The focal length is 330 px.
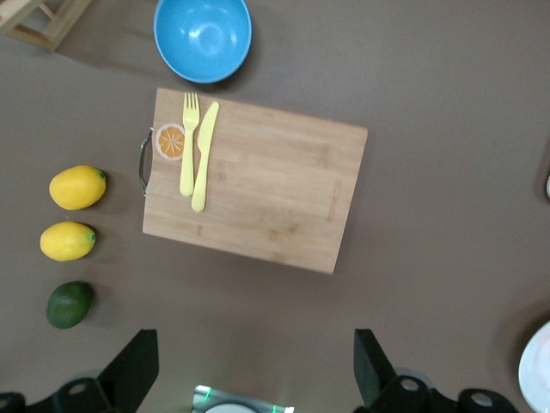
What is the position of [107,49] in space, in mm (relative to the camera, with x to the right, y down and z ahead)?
(-261, -246, 506)

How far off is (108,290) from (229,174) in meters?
0.308

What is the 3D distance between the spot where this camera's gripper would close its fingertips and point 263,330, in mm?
450

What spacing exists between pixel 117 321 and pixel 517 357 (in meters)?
0.708

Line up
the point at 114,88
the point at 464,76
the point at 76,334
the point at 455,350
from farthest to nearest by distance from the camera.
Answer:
the point at 76,334 > the point at 455,350 > the point at 114,88 > the point at 464,76

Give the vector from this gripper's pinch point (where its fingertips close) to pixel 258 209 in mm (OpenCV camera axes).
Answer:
(-21, -63, 368)

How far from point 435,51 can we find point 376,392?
50.5 centimetres

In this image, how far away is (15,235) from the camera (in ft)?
1.902

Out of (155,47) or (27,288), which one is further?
(27,288)

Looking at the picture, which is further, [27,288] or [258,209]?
[27,288]

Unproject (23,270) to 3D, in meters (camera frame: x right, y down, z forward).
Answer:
(-0.457, 0.108, 0.593)

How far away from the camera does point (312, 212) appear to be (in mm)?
527

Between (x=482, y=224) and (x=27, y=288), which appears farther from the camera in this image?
(x=27, y=288)

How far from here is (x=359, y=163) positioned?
505mm

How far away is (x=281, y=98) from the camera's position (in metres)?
0.505

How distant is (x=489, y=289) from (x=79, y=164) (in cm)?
70.8

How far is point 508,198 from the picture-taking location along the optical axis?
514 millimetres

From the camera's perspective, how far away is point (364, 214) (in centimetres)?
53.4

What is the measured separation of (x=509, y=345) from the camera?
0.565 metres

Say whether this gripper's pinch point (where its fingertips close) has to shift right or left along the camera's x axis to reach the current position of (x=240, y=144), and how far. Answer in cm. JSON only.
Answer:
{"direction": "left", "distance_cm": 4.7}

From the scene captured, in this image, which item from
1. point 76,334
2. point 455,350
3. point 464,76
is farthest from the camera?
point 76,334

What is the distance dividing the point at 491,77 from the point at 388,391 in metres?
0.528

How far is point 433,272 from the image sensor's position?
546 mm

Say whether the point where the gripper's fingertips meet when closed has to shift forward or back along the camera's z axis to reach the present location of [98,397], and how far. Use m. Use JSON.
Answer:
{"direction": "back", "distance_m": 0.065}

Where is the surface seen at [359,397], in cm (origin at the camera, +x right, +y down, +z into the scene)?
(15.0, 34.3, 60.5)

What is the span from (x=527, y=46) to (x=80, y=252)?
0.737 meters

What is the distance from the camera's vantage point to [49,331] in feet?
2.023
